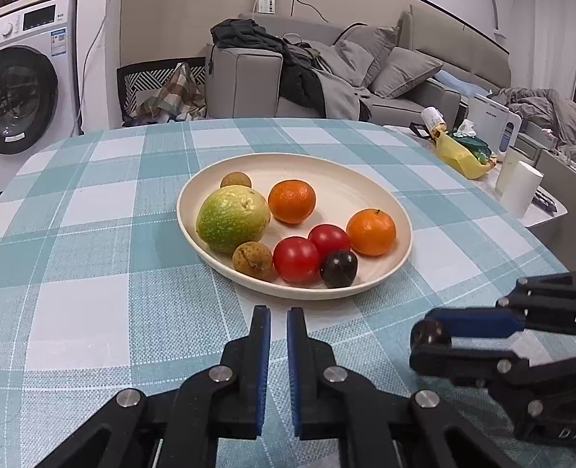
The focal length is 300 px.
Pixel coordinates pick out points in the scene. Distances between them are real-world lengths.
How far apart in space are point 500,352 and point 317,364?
0.305ft

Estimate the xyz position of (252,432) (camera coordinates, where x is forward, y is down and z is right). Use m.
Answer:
(0.065, 0.052, -0.009)

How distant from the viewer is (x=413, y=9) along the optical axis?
1.58 metres

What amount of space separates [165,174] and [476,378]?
1.083ft

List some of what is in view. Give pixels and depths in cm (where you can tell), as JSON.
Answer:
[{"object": "dark plum", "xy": [338, 268], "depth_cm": 19.0}, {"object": "cream plate", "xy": [383, 196], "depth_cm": 28.1}, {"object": "washing machine", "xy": [21, 94]}, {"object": "grey sofa", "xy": [405, 109], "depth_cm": 131.6}, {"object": "green guava", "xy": [232, 220], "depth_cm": 19.0}, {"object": "yellow bag", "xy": [463, 154], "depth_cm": 63.9}]

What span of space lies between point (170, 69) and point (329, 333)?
5.540 feet

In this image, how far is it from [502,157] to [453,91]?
2.813 feet

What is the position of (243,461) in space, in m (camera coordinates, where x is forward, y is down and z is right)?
(0.110, 0.108, -0.020)

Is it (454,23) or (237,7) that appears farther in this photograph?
(454,23)

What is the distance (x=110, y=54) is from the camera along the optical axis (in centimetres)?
98.2

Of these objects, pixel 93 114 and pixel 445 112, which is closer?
pixel 93 114

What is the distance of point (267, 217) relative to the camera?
0.21 meters

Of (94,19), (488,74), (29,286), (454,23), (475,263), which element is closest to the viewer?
(29,286)

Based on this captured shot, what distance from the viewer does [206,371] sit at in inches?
3.13

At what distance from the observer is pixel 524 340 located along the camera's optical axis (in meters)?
0.18

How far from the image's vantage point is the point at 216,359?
0.15 m

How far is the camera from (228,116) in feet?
3.65

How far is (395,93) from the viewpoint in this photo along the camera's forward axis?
143.9cm
